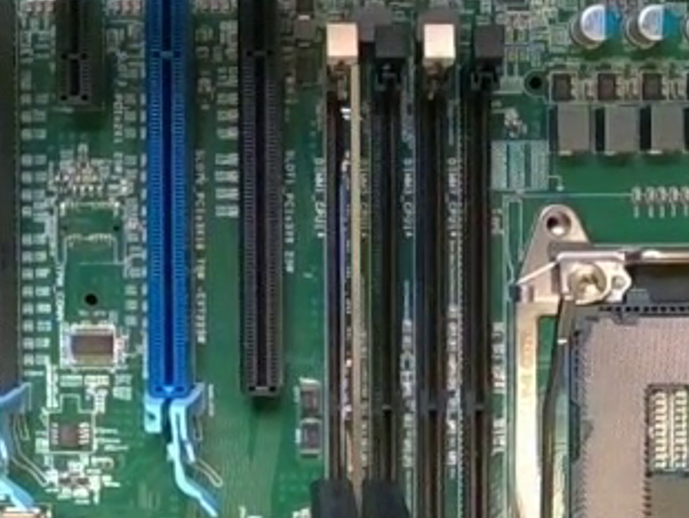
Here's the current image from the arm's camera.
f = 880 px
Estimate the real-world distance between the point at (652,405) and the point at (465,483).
0.046 m.
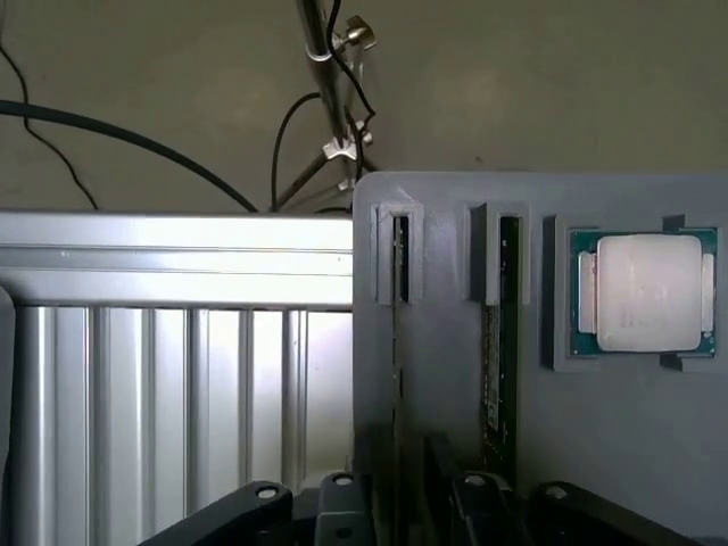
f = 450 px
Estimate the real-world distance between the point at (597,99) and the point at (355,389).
1.117 m.
